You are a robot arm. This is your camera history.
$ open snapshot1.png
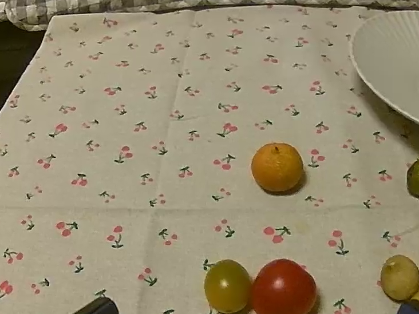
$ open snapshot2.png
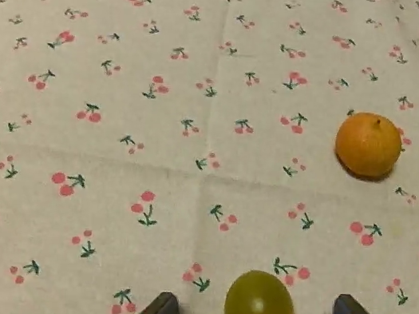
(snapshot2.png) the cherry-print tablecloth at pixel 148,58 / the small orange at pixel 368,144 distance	141 millimeters
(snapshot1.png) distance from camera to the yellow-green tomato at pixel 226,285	243 millimeters
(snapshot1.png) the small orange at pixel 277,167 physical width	38 millimeters
